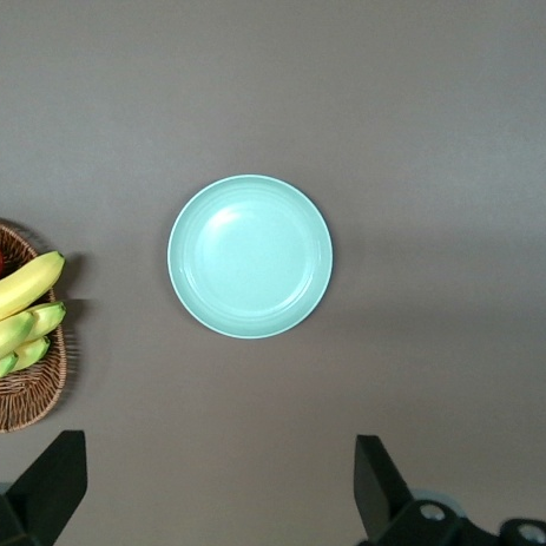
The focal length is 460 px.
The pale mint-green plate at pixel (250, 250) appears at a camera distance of 22.4 in.
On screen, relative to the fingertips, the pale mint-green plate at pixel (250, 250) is higher.
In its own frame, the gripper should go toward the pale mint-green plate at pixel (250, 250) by 0.4 in right and 2.9 in up.
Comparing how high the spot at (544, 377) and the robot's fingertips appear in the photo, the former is higher.
